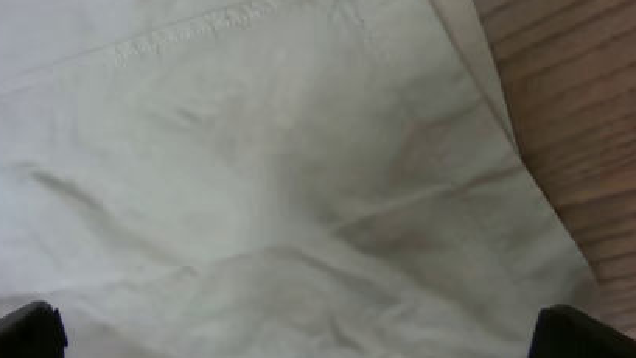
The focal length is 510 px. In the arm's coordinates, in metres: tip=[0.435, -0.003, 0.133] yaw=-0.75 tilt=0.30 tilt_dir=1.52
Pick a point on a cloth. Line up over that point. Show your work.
Cloth: pixel (168, 139)
Going straight down, the gripper lands at: (359, 166)
Error right in the image ~ -0.090 m
Error up in the image ~ 0.010 m
Image right, in the arm's axes = (cos(yaw), sin(yaw)) = (cos(-0.75), sin(-0.75)) = (0.732, -0.682)
Image up, in the arm's axes = (-sin(yaw), cos(yaw)) = (0.682, 0.732)
Move = error right * image right + error up * image up = -0.090 * (0.732, -0.682) + 0.010 * (0.682, 0.732) = (-0.059, 0.069) m
Goal = tip + move = (0.435, -0.003) + (-0.059, 0.069) = (0.376, 0.066) m
Distance to move = sqrt((-0.059)**2 + 0.069**2) = 0.091 m
Lined up before the move (within 0.02 m)? 0.091 >= 0.02, so no
